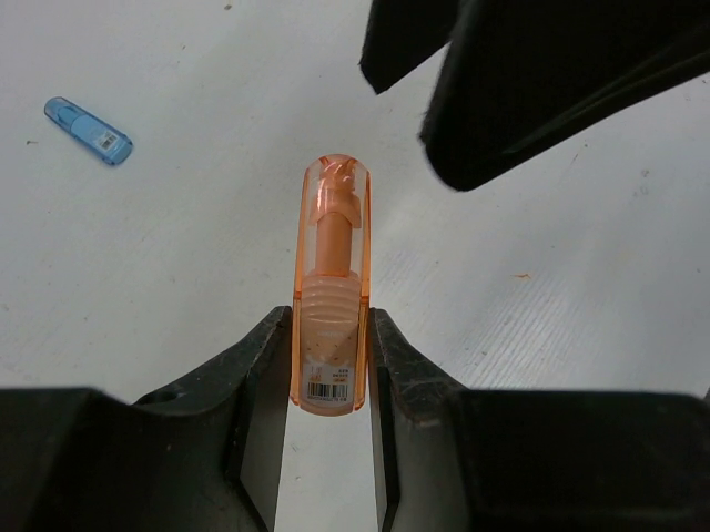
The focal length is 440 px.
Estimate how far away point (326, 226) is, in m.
0.133
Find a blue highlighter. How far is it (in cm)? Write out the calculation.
Pixel: (92, 132)
Opposite edges: (78, 140), (96, 117)
Size in pixels = sqrt((96 - 78)**2 + (140 - 117)**2) = 29 px
True size ~ 2.3 cm
Distance = focal length * true size / size in pixels = 440 * 2.3 / 29 = 34.9 cm
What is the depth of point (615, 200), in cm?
32.7
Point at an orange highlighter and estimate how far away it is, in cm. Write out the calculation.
Pixel: (331, 287)
Opposite edges: (327, 415), (336, 154)
Size in pixels = sqrt((336 - 327)**2 + (415 - 154)**2) = 261 px
True size ~ 8.4 cm
Distance = focal length * true size / size in pixels = 440 * 8.4 / 261 = 14.2 cm
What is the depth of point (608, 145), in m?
0.338
